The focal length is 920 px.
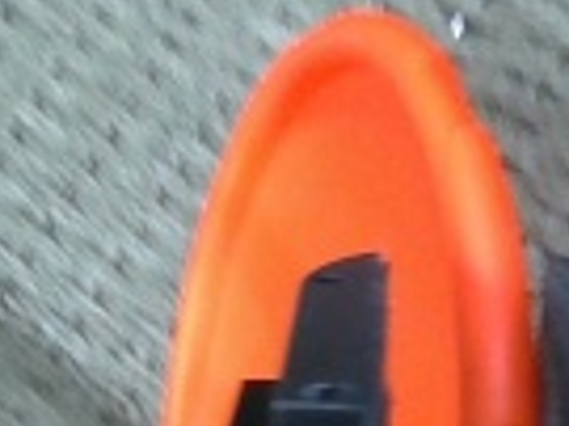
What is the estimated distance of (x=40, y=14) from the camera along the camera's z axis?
0.291 metres

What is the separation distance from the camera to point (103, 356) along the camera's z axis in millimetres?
252

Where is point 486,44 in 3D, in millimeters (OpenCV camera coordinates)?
(54, -44, 240)

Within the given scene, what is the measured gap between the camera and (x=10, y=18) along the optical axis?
0.296 m

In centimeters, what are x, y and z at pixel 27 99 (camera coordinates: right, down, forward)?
(-7.6, -3.4, 28.4)

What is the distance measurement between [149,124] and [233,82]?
2.7 cm

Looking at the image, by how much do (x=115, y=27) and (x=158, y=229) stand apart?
0.066 m

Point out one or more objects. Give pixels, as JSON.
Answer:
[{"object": "orange plate", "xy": [406, 179]}]

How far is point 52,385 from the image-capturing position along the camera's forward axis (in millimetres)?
255

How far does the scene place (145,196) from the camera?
0.857ft

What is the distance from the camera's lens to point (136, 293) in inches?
9.98

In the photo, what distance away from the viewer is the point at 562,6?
23.4 centimetres

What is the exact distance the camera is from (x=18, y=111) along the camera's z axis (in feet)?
0.932
